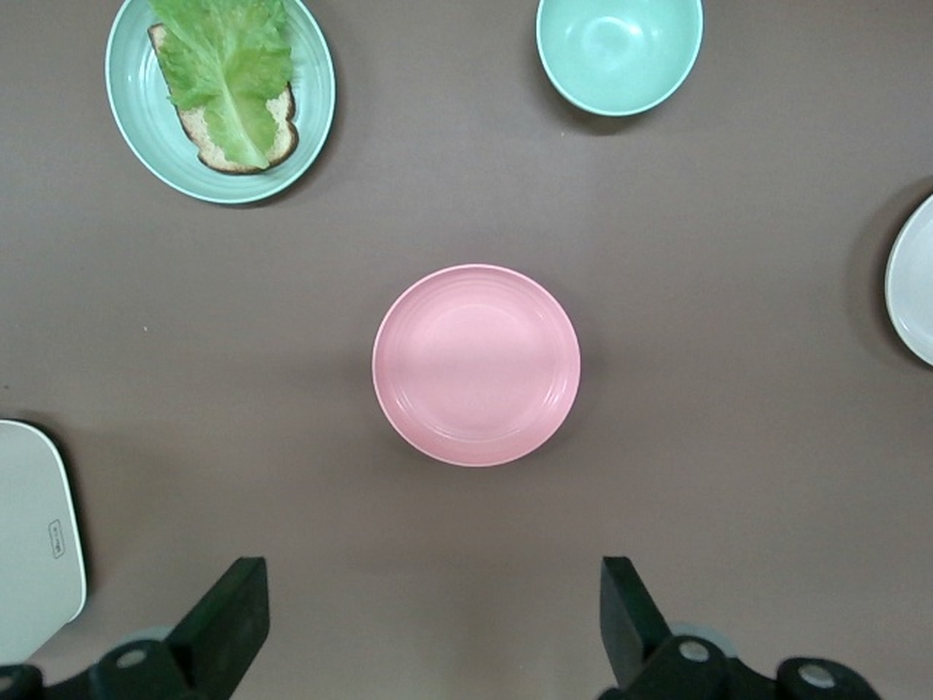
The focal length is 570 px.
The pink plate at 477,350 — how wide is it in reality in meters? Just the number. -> 0.197
